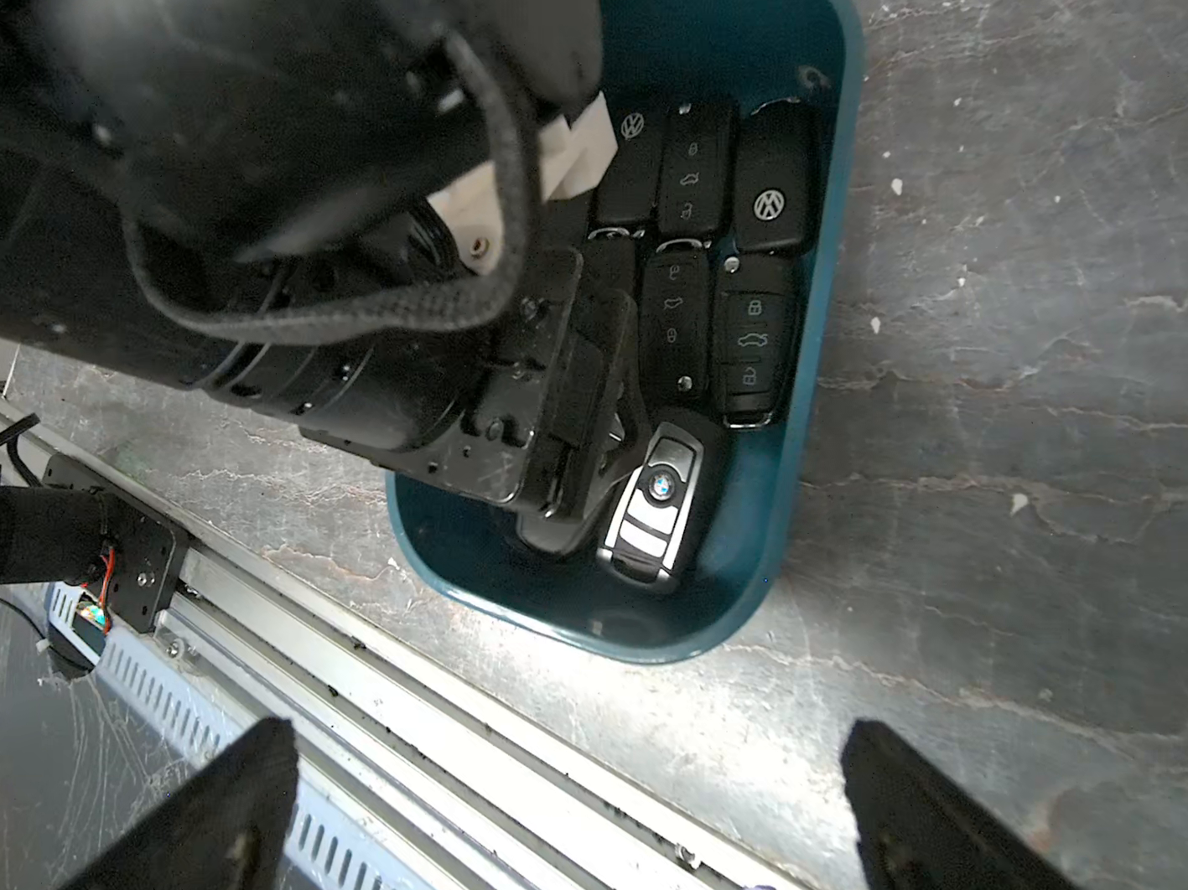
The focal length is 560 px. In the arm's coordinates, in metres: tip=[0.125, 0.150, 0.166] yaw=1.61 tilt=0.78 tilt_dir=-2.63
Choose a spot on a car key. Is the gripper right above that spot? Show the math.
Car key: at (755, 287)
Spot straight below the gripper: (701, 655)
Offset right in the image ≈ 0.019 m
Offset up in the image ≈ 0.129 m
Image right, in the arm's axes = (cos(yaw), sin(yaw)) = (cos(1.61), sin(1.61)) = (-0.039, 0.999)
Image up, in the arm's axes = (-sin(yaw), cos(yaw)) = (-0.999, -0.039)
Move = offset right × image right + offset up × image up = 0.019 × (-0.039, 0.999) + 0.129 × (-0.999, -0.039) = (-0.130, 0.014) m
Target = tip + move = (0.125, 0.150) + (-0.130, 0.014) = (-0.005, 0.164) m
Distance to move = √((-0.130)² + 0.014²) = 0.131 m
Lined up (within 0.02 m)? 0.131 ≥ 0.02, so no
